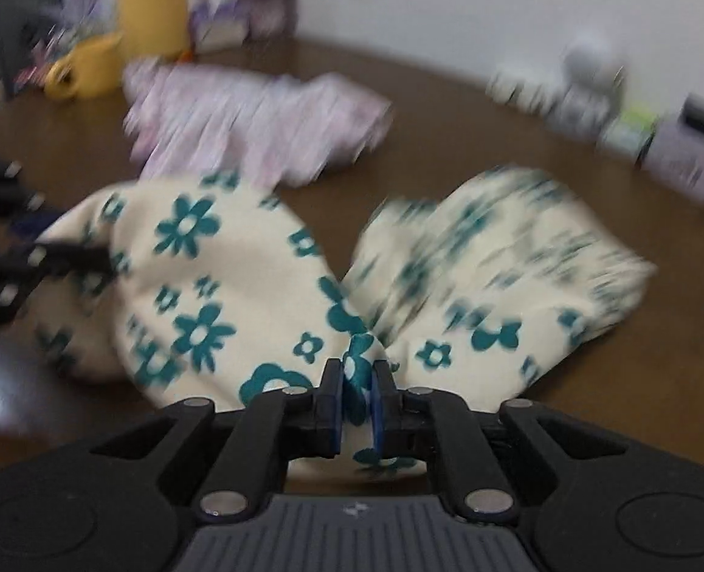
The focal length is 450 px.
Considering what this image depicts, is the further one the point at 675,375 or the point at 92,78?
the point at 92,78

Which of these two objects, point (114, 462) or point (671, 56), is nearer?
point (114, 462)

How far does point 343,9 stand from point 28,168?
0.626 m

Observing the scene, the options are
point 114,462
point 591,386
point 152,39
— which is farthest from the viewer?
point 152,39

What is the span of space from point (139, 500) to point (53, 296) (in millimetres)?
204

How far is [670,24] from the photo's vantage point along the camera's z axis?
0.380 meters

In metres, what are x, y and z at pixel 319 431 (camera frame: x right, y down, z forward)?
(-0.007, 0.031, 0.092)

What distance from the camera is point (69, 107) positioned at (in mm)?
595

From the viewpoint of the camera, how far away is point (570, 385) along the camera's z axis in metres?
0.252

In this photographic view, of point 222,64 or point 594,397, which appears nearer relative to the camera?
point 594,397

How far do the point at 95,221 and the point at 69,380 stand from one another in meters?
0.111

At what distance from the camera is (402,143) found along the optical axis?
1.543 ft

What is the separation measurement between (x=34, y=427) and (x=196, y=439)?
230 millimetres

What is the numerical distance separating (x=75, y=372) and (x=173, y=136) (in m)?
0.239

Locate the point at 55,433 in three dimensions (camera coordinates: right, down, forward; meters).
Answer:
(-0.178, 0.091, 0.221)

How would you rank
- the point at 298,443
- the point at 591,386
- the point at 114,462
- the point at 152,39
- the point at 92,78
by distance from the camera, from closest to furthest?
1. the point at 114,462
2. the point at 298,443
3. the point at 591,386
4. the point at 92,78
5. the point at 152,39

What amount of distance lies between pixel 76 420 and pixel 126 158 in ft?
1.083

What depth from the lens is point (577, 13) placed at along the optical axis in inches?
18.33

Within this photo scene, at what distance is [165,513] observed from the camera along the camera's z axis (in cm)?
5.3

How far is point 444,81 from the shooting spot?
2.037 feet

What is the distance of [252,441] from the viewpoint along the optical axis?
0.076 meters

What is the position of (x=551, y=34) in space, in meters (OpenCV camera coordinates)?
(0.275, -0.343, 0.512)

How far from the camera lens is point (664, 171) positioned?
16.78 inches
